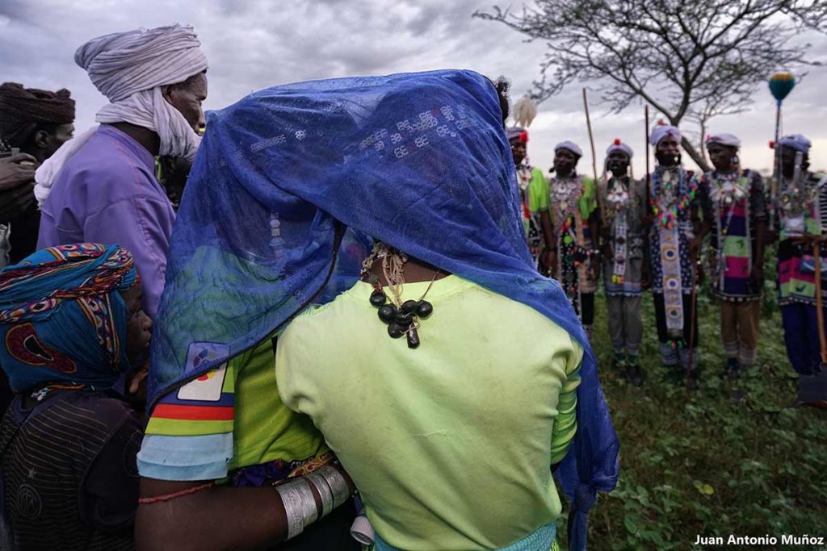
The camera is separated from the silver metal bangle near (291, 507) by 121 centimeters.
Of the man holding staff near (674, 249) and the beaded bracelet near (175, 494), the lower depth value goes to the beaded bracelet.
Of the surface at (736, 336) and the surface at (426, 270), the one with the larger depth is the surface at (736, 336).
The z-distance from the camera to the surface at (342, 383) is 108 centimeters.
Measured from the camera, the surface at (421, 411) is 107 centimeters away.
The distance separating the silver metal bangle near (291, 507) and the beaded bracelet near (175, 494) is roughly 20 centimeters.
